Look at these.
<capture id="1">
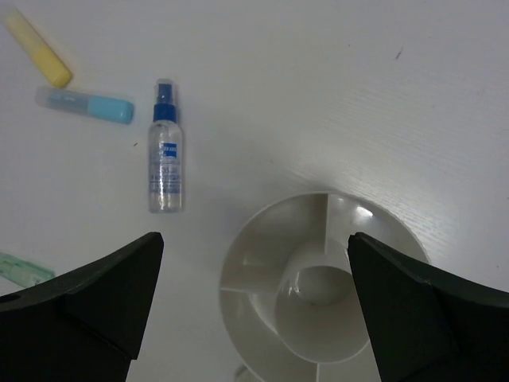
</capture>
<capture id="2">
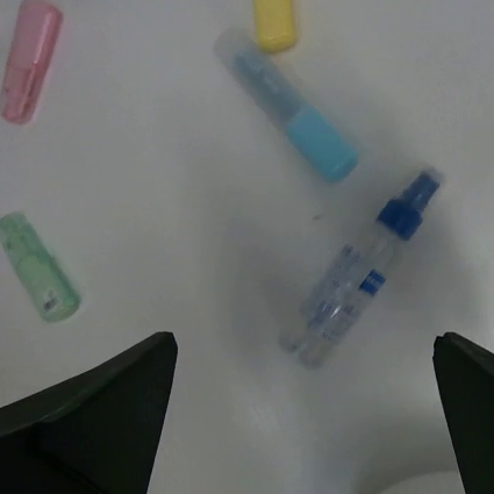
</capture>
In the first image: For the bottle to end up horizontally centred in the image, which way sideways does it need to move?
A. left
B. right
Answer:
B
